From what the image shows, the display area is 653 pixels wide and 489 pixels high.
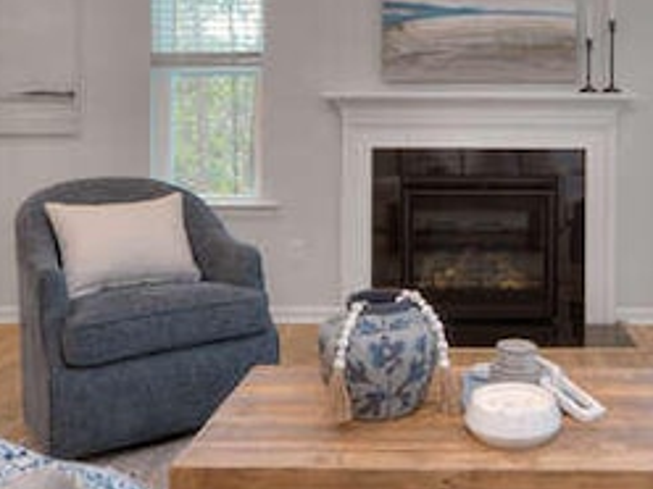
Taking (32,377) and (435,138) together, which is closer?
(32,377)

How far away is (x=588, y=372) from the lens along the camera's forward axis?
237 centimetres

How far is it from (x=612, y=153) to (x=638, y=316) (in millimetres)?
954

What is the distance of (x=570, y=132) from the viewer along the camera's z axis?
460 cm

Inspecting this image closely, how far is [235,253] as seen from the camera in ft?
11.6

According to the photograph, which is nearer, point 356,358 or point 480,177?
point 356,358

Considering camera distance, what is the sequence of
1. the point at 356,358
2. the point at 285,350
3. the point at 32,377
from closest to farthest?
the point at 356,358, the point at 32,377, the point at 285,350

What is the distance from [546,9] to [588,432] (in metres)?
3.33

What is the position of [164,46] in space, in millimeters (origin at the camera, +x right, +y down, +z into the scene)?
(-885, -1135, 5151)

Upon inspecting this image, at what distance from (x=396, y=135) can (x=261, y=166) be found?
2.67ft

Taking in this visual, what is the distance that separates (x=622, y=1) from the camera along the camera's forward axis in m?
4.66

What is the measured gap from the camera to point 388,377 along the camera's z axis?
2.03 m

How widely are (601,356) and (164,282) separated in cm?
205

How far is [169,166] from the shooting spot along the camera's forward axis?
5254mm

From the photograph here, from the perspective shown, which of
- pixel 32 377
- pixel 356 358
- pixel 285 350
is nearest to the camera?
pixel 356 358

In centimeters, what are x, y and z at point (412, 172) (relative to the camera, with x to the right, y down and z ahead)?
(48, -40, 477)

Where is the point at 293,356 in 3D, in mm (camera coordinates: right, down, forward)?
(-137, 542, 4385)

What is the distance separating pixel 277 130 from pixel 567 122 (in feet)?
5.35

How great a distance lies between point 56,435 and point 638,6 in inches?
143

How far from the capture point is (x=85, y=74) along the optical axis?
5195 mm

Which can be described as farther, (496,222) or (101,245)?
(496,222)

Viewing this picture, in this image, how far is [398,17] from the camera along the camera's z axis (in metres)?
4.84

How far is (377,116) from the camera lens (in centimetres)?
479
